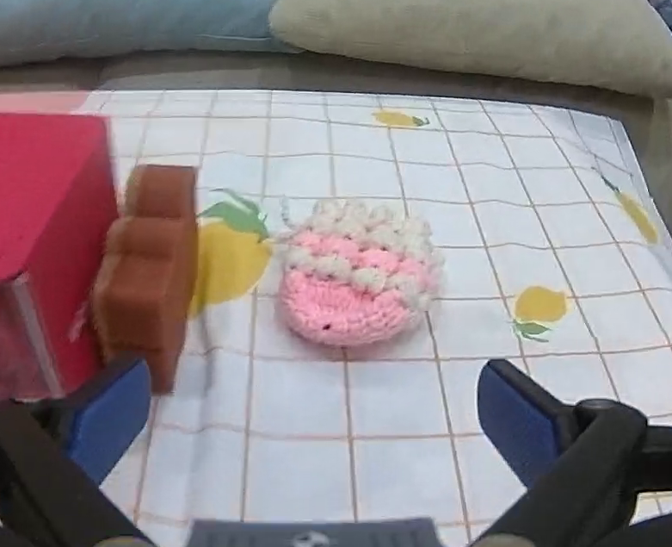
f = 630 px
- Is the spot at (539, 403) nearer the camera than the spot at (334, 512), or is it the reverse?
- The spot at (539, 403)
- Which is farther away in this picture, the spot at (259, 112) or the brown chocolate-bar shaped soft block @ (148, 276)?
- The spot at (259, 112)
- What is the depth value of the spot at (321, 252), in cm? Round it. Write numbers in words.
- Thirty-five centimetres
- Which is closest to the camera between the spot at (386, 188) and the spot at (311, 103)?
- The spot at (386, 188)
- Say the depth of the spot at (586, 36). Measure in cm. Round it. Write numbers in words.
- Fifty-six centimetres
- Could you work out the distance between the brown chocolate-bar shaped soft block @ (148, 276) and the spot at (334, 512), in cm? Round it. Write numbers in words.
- Thirteen centimetres
